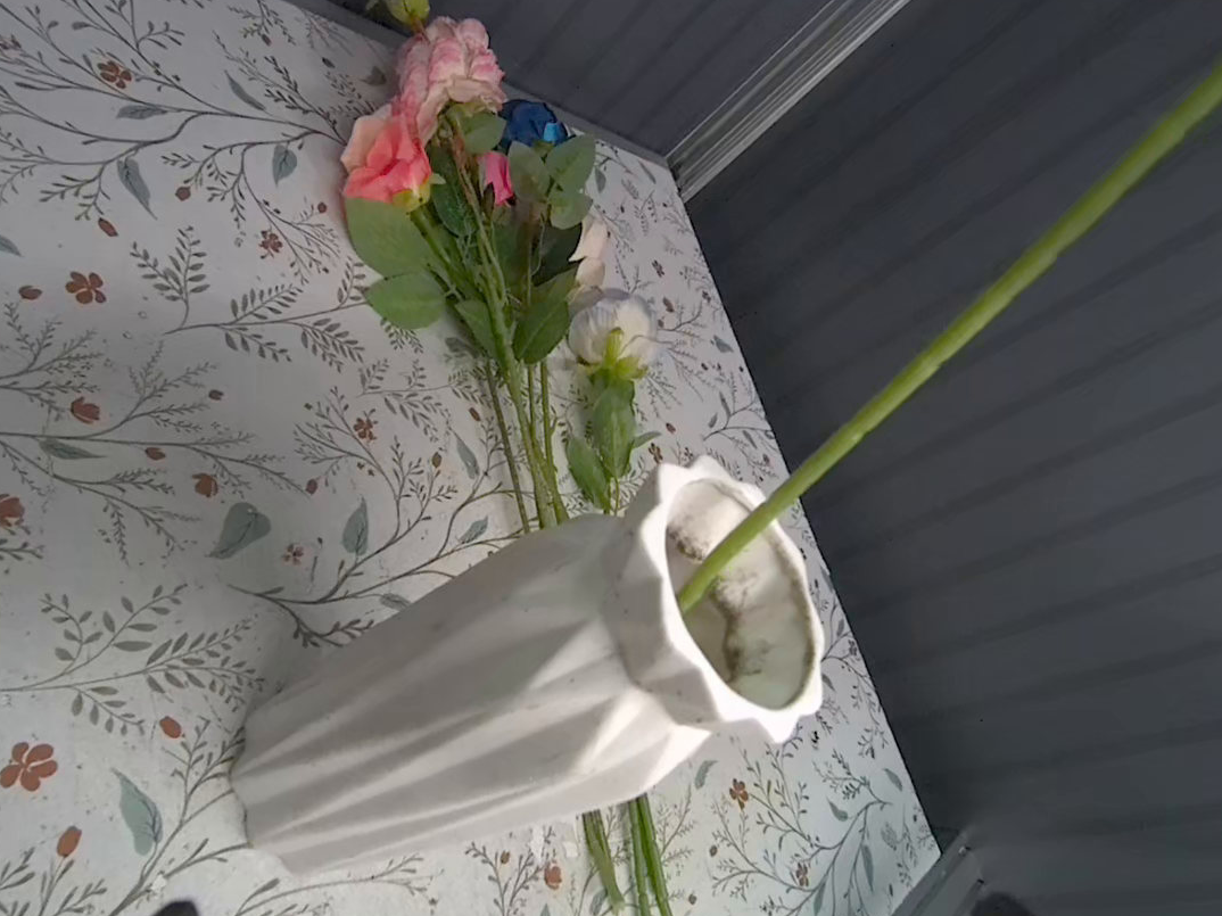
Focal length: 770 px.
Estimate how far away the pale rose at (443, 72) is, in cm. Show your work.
Real size ≈ 6.5 cm
Opposite edges: (398, 92), (492, 52)
Size in pixels = √((492 - 398)² + (92 - 52)²) = 102 px
Depth = focal length × real size / size in pixels = 770 × 6.5 / 102 = 49.1 cm
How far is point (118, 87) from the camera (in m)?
0.41
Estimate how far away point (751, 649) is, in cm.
22.0
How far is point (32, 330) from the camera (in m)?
0.33
